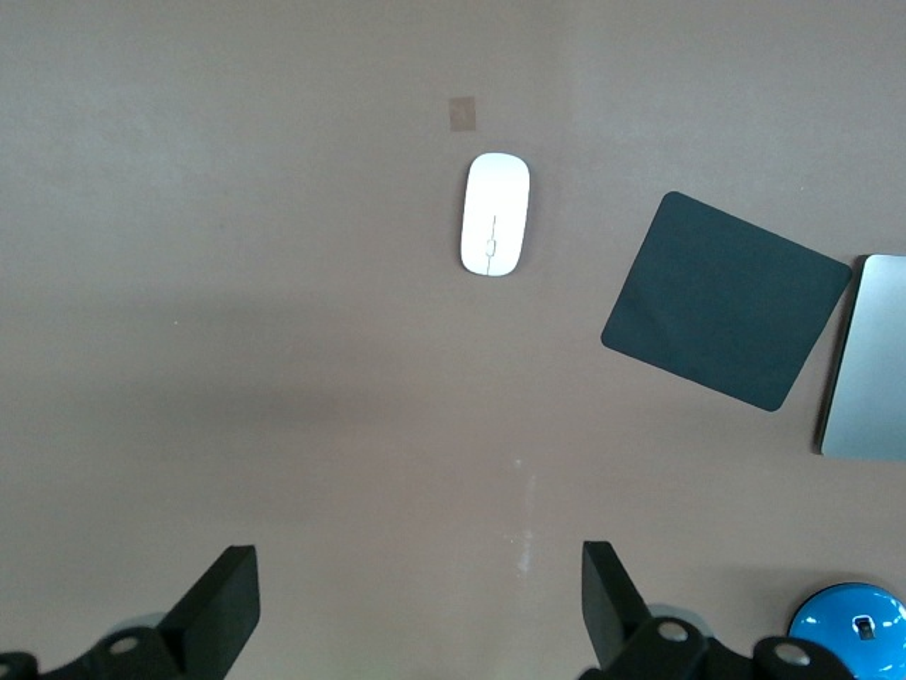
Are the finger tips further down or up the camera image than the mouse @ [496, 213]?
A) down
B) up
A) down
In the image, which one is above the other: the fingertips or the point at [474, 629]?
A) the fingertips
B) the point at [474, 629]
A) the fingertips
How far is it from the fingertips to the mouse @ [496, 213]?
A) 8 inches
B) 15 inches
B) 15 inches
